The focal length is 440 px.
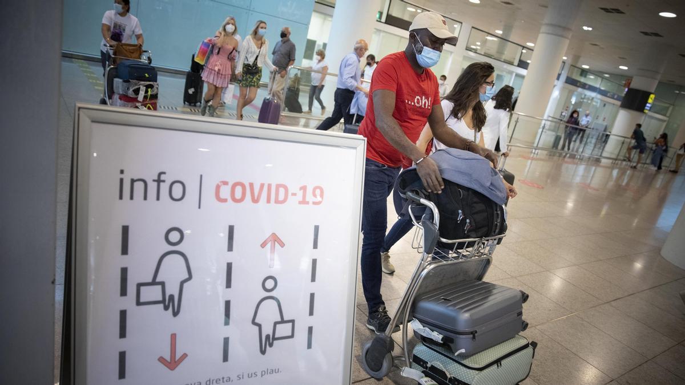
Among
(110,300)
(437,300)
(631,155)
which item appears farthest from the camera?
(631,155)

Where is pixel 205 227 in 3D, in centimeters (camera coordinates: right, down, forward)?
(-41, 10, 132)

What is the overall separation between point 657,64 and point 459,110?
22.4 metres

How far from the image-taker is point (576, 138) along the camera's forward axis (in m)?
16.7

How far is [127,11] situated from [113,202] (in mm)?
6584

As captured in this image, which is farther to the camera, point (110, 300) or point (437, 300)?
point (437, 300)

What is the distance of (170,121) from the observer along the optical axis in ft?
4.01

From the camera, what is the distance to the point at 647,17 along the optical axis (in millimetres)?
12562

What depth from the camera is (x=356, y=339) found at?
2670 mm

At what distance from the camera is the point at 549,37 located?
44.8ft

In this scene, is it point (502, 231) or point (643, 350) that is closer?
point (502, 231)

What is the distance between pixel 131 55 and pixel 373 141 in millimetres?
5074

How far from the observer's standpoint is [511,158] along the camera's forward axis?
1282cm

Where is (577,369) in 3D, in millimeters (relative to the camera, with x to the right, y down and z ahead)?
(1559, 1178, 2943)

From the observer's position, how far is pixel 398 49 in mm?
19047

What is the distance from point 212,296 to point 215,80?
21.6ft

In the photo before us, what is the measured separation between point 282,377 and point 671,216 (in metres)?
10.8

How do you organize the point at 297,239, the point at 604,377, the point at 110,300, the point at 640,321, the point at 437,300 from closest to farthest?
the point at 110,300
the point at 297,239
the point at 437,300
the point at 604,377
the point at 640,321

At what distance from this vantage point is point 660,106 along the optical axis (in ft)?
102

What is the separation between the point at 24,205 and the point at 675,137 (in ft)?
118

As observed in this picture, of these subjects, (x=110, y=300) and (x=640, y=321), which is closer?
(x=110, y=300)

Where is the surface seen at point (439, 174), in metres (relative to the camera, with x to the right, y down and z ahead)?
(0.45, -0.08, 2.08)

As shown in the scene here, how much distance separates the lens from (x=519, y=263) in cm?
466
